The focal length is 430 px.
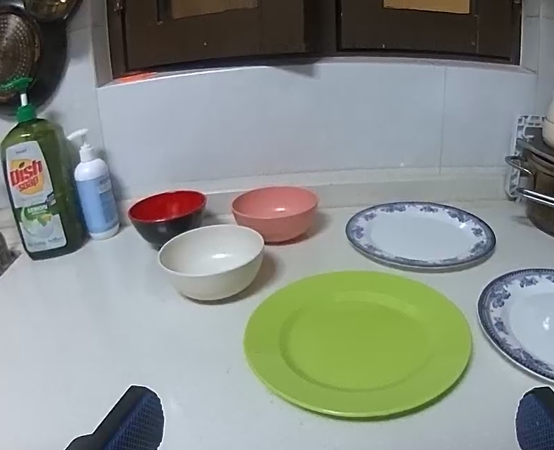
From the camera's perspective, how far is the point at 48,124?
1.893 feet

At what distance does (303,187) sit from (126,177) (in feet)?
0.98

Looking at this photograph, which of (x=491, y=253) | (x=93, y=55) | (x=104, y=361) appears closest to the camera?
(x=104, y=361)

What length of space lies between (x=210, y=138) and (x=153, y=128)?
0.10 meters

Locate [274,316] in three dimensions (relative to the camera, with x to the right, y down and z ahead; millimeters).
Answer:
(-3, 89, 419)

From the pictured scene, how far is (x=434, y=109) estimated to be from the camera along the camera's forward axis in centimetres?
65.0

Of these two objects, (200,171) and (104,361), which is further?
(200,171)

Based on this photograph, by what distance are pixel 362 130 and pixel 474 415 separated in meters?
0.48

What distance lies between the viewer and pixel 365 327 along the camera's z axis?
40.5 centimetres

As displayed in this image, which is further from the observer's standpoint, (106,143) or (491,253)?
(106,143)

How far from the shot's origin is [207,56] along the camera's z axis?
2.064ft

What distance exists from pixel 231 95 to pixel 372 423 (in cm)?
51.1

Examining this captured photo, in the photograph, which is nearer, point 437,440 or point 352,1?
point 437,440

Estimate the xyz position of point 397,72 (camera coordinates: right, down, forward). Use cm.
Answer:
(18.0, -24.1, 62.5)

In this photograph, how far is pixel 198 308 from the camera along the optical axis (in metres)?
0.47

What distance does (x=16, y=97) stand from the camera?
588mm

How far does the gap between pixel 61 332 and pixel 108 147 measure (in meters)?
0.34

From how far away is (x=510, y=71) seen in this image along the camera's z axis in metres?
0.62

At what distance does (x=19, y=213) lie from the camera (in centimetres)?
58.4

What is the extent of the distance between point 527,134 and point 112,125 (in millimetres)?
685

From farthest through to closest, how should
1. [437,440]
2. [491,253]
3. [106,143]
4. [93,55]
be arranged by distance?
[106,143] → [93,55] → [491,253] → [437,440]

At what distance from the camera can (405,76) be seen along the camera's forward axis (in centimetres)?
62.8

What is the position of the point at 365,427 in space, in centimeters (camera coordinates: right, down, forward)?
(6.4, 15.4, 29.7)
